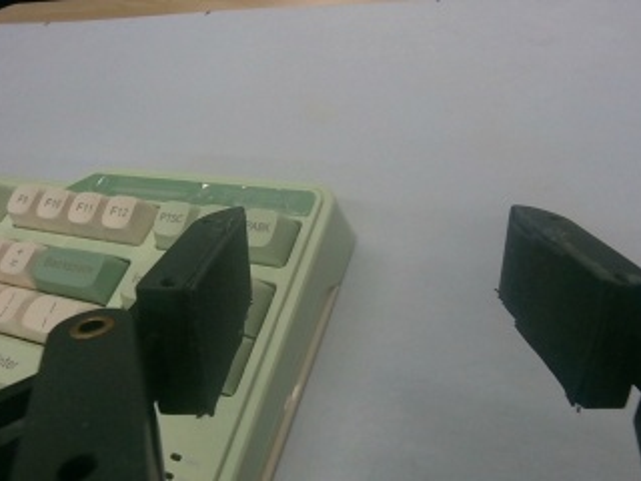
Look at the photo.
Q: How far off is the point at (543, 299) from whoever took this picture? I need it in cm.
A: The depth is 8.4 cm.
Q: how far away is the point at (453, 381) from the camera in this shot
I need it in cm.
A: About 14.6 cm from the camera.
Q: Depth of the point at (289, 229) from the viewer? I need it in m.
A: That's 0.160 m.
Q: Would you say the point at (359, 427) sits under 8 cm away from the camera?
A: No.
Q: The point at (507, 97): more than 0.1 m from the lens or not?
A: Yes.
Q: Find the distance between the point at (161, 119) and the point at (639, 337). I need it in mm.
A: ~291 mm
